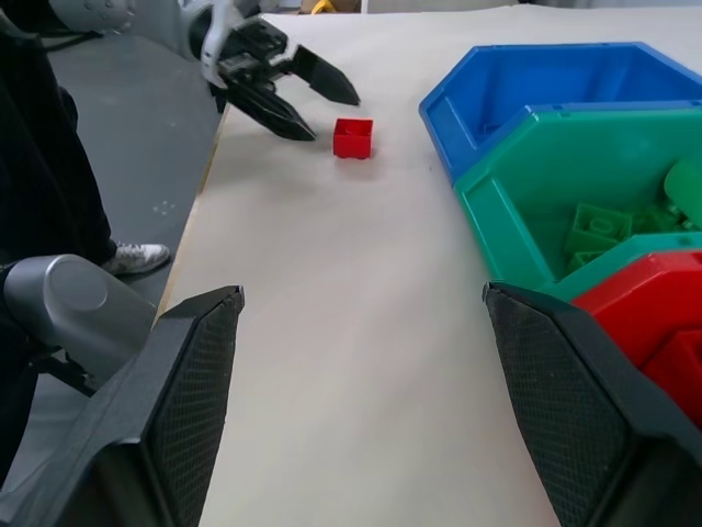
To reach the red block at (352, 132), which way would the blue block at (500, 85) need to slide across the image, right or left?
Left
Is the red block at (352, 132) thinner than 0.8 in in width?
Nope
